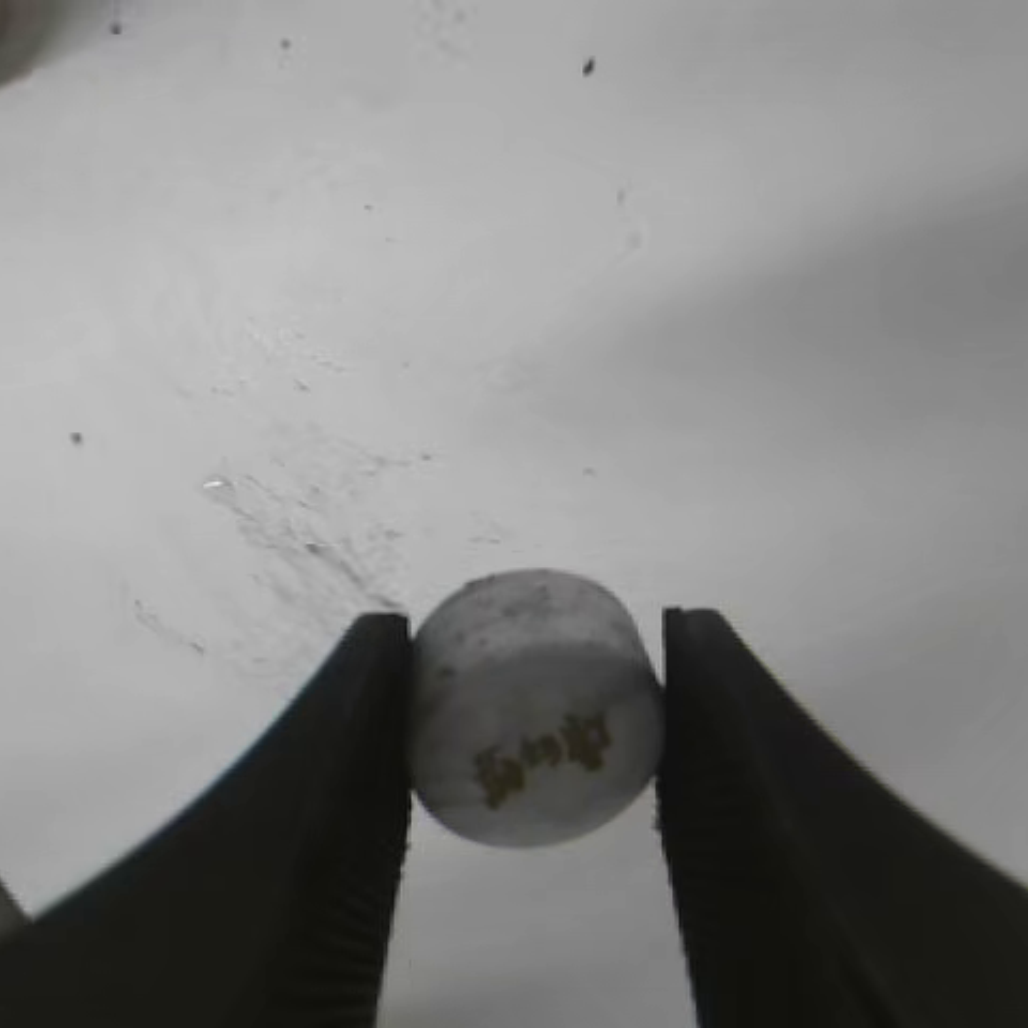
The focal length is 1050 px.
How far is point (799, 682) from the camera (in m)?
0.265
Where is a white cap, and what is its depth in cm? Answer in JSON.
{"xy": [532, 707], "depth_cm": 10.8}
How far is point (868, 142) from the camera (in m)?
0.231
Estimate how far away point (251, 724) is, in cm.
28.2
